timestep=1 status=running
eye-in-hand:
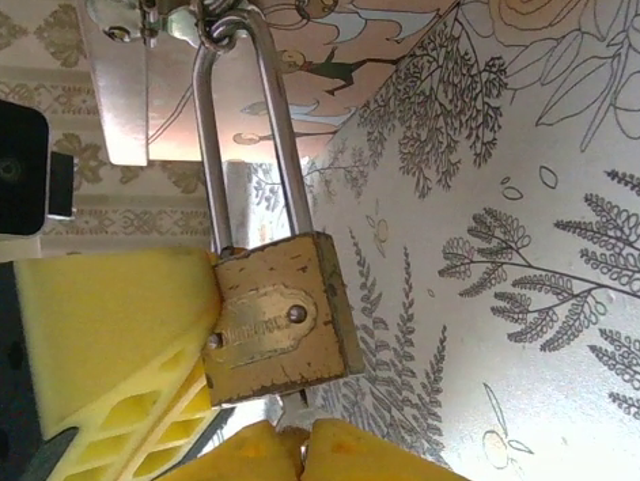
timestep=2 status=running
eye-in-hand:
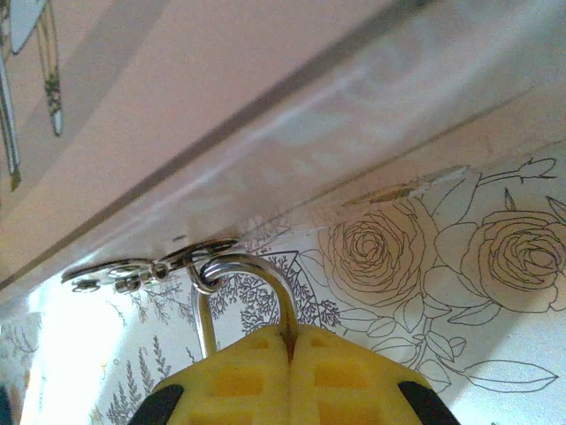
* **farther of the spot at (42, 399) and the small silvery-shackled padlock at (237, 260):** spot at (42, 399)
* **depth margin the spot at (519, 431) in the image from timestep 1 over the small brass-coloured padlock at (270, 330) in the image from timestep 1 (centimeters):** 2.2
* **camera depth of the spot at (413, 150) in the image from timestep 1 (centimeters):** 14.6
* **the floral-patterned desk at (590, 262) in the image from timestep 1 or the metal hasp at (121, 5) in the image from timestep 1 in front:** floral-patterned desk
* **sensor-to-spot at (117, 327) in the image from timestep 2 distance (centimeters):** 21.7
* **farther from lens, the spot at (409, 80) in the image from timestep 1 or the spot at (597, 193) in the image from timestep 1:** spot at (409, 80) in the image from timestep 1
